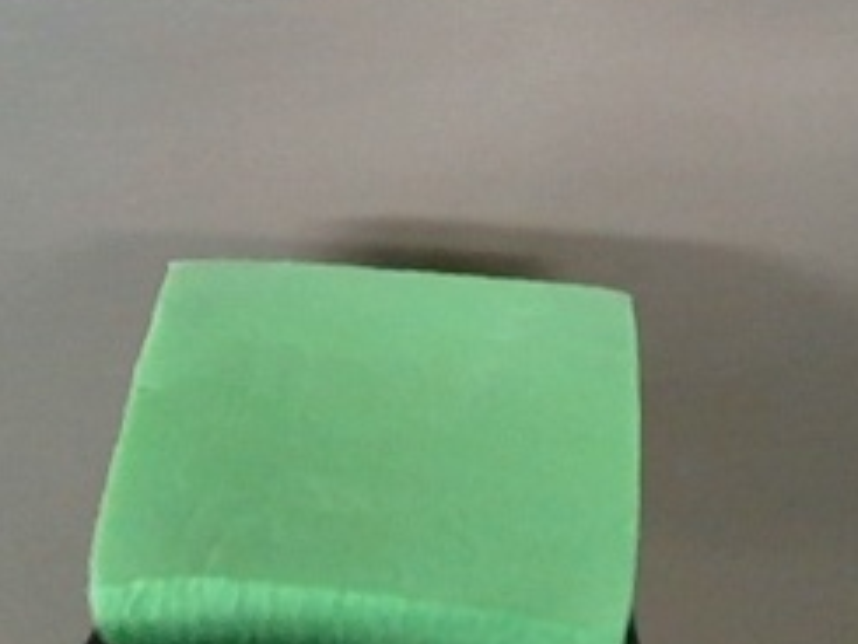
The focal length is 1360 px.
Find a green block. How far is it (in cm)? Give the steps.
Position in the image: (369, 523)
Endpoints: (93, 589), (622, 643)
Size in pixels = sqrt((622 - 93)**2 + (643 - 589)**2) = 532 px
Real size ~ 5.1 cm
Distance = focal length * real size / size in pixels = 1360 * 5.1 / 532 = 13.0 cm
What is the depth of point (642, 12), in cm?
19.4
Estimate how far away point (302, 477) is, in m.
0.14
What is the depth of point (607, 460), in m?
0.14
